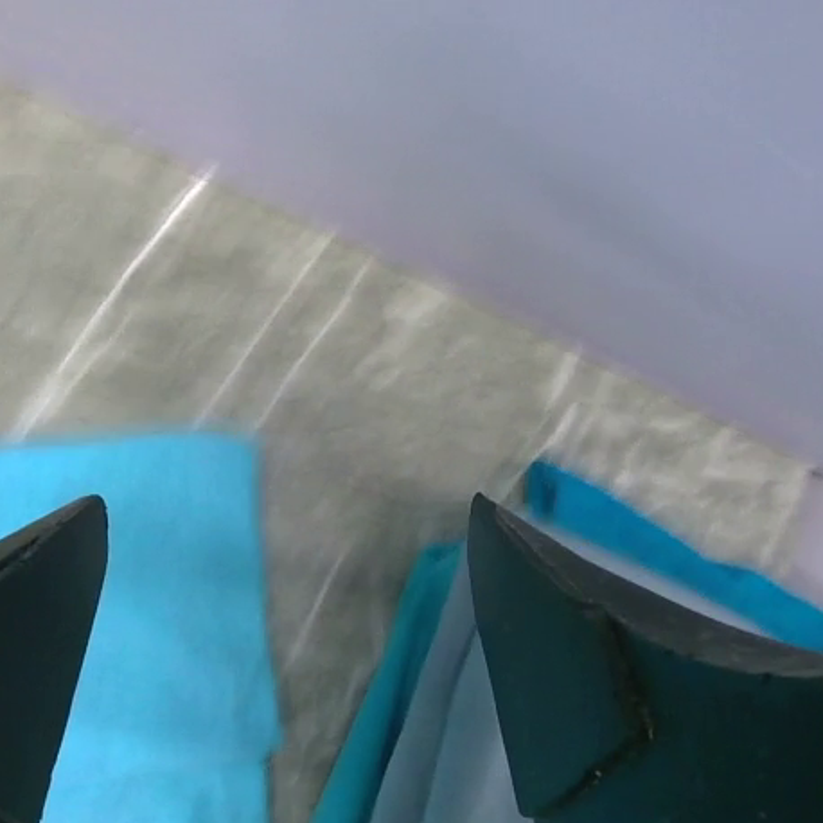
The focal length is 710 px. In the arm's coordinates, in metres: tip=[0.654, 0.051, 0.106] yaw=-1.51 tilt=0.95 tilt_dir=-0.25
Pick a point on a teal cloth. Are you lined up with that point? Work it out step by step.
Teal cloth: pixel (173, 728)
Where the gripper would land if lowered vertically: (192, 487)
Gap right in the picture ~ -0.006 m
Gap up in the picture ~ -0.077 m
Picture right, in the arm's axes = (cos(yaw), sin(yaw)) = (cos(-1.51), sin(-1.51)) = (0.061, -0.998)
Picture up, in the arm's axes = (-sin(yaw), cos(yaw)) = (0.998, 0.061)
Move = gap right * picture right + gap up * picture up = -0.006 * (0.061, -0.998) + (-0.077) * (0.998, 0.061) = (-0.077, 0.001) m
Target = tip + move = (0.654, 0.051) + (-0.077, 0.001) = (0.577, 0.052) m
Length of the move = sqrt((-0.077)**2 + 0.001**2) = 0.077 m
Lined up (within 0.02 m)? 0.077 >= 0.02, so no
